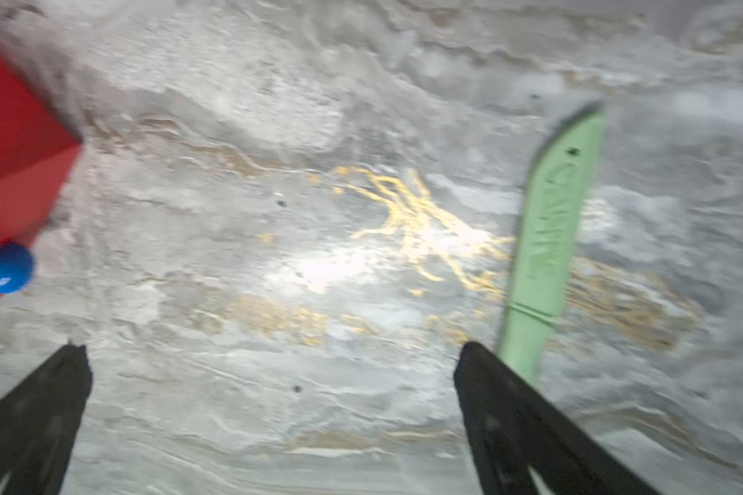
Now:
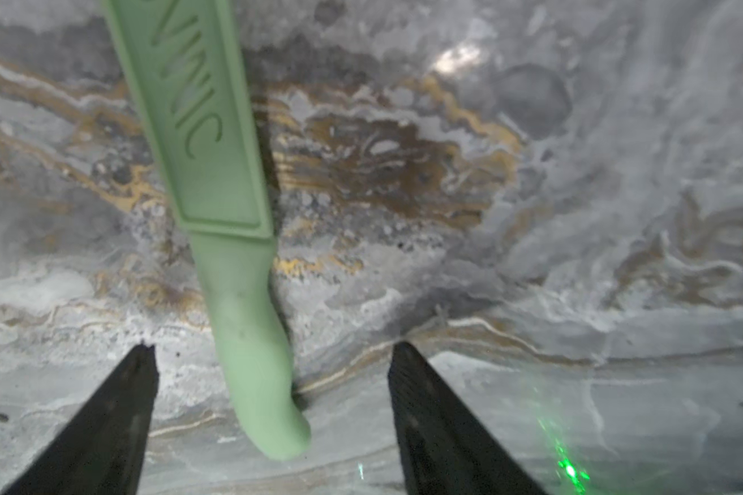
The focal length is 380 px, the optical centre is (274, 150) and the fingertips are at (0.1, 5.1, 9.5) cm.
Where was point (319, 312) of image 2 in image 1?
[555, 376]
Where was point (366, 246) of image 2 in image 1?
[599, 345]
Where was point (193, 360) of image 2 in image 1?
[455, 385]
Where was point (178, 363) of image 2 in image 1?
[445, 384]
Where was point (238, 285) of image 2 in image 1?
[525, 344]
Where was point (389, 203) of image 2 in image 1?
[619, 325]
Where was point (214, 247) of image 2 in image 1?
[523, 320]
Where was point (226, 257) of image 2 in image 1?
[527, 327]
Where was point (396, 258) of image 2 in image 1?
[615, 356]
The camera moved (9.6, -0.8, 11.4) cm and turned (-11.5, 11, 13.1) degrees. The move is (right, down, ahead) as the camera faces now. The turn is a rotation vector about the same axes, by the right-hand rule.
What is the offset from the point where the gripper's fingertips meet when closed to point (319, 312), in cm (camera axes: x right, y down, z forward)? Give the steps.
Same point in image 1: (555, 376)
Lens distortion: small
Corrected for the turn = (555, 376) rotated by (11.5, -11, -13.1) degrees = (467, 217)
Disparity in x = 467 - 319 = 148 px
Pixels from centre = 467 - 274 = 193 px
Depth = (focal length * move right - pixels from centre * move ahead) / disparity = (380 * 9.6 - 193 * 11.4) / 148 = (3648 - 2200.2) / 148 = 1447.8 / 148 = 9.8 cm
Right of the camera: about 1.2 cm
Down from the camera: about 3.9 cm
Offset = (right, down, depth) - fingertips = (1.2, 3.9, 9.8) - (0.1, 5.1, 9.5) = (1.1, -1.2, 0.3) cm
Would closing now pinch that exact spot? maybe
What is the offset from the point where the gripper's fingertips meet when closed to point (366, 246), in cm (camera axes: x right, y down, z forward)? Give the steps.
Same point in image 1: (599, 345)
Lens distortion: small
Corrected for the turn = (599, 345) rotated by (11.5, -11, -13.1) degrees = (497, 184)
Disparity in x = 497 - 366 = 131 px
Pixels from centre = 497 - 274 = 223 px
Depth = (focal length * move right - pixels from centre * move ahead) / disparity = (380 * 9.6 - 223 * 11.4) / 131 = (3648 - 2542.2) / 131 = 1105.8 / 131 = 8.4 cm
Right of the camera = (x - centre x) * depth / focal length = (366 - 274) * 8.4 / 380 = 2.0 cm
Down from the camera = (y - centre y) * depth / focal length = (246 - 150) * 8.4 / 380 = 2.1 cm
Offset = (right, down, depth) - fingertips = (2.0, 2.1, 8.4) - (0.1, 5.1, 9.5) = (1.9, -3.0, -1.1) cm
Would closing now pinch that exact spot? no
